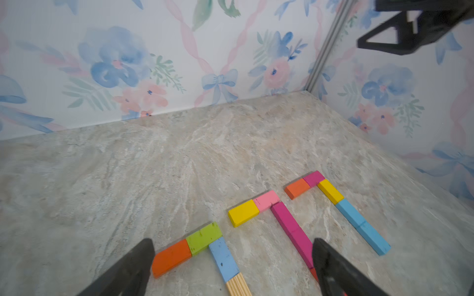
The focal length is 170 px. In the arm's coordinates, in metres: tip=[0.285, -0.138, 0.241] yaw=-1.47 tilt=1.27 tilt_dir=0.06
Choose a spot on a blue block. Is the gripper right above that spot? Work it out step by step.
Blue block: pixel (227, 266)
Spot straight below the gripper: below the image
Offset right in the image ~ 0.020 m
Offset up in the image ~ 0.038 m
Image right, in the arm's axes = (cos(yaw), sin(yaw)) = (cos(-1.47), sin(-1.47)) = (0.101, -0.995)
Image up, in the arm's axes = (-sin(yaw), cos(yaw)) = (0.995, 0.101)
Move = offset right * image right + offset up * image up = 0.020 * (0.101, -0.995) + 0.038 * (0.995, 0.101) = (0.040, -0.016) m
Target = tip + move = (0.285, -0.138) + (0.040, -0.016) = (0.325, -0.154) m
Length of the move = sqrt(0.040**2 + (-0.016)**2) = 0.043 m
Lined up (within 0.02 m)? 0.043 >= 0.02, so no
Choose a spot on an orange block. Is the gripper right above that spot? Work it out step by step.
Orange block: pixel (176, 254)
Spot straight below the gripper: below the image
Offset right in the image ~ -0.066 m
Offset up in the image ~ 0.052 m
Image right, in the arm's axes = (cos(yaw), sin(yaw)) = (cos(-1.47), sin(-1.47)) = (0.101, -0.995)
Image up, in the arm's axes = (-sin(yaw), cos(yaw)) = (0.995, 0.101)
Move = offset right * image right + offset up * image up = -0.066 * (0.101, -0.995) + 0.052 * (0.995, 0.101) = (0.045, 0.071) m
Target = tip + move = (0.285, -0.138) + (0.045, 0.071) = (0.330, -0.067) m
Length of the move = sqrt(0.045**2 + 0.071**2) = 0.084 m
Lined up (within 0.02 m)? 0.084 >= 0.02, so no
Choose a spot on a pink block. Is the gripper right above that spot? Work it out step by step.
Pink block: pixel (267, 199)
Spot straight below the gripper: below the image
Offset right in the image ~ 0.106 m
Offset up in the image ~ 0.161 m
Image right, in the arm's axes = (cos(yaw), sin(yaw)) = (cos(-1.47), sin(-1.47)) = (0.101, -0.995)
Image up, in the arm's axes = (-sin(yaw), cos(yaw)) = (0.995, 0.101)
Move = offset right * image right + offset up * image up = 0.106 * (0.101, -0.995) + 0.161 * (0.995, 0.101) = (0.171, -0.089) m
Target = tip + move = (0.285, -0.138) + (0.171, -0.089) = (0.456, -0.227) m
Length of the move = sqrt(0.171**2 + (-0.089)**2) = 0.193 m
Lined up (within 0.02 m)? 0.193 >= 0.02, so no
